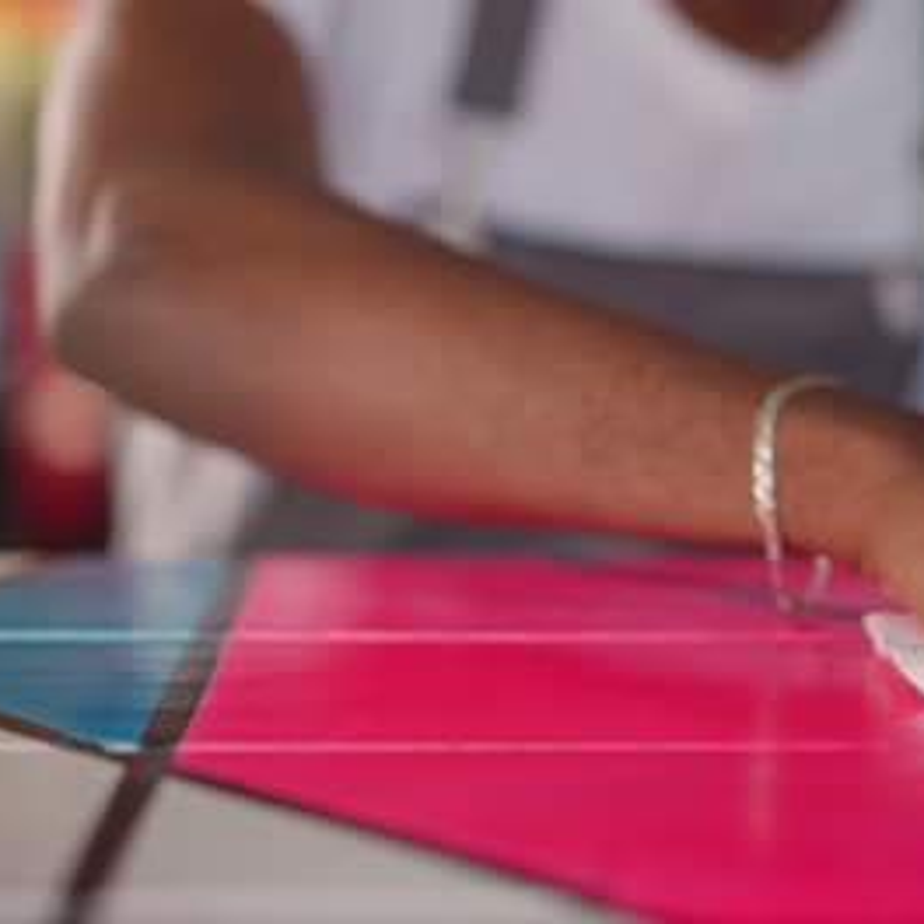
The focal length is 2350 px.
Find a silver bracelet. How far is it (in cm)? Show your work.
Pixel: (771, 491)
Edges: (775, 386), (789, 610)
Size in pixels = sqrt((789 - 775)^2 + (610 - 386)^2) = 224 px
True size ≈ 7.3 cm
Depth = focal length * true size / size in pixels = 2350 * 7.3 / 224 = 76.6 cm
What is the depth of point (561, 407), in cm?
82.2
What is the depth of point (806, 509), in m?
0.76
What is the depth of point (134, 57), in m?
1.03
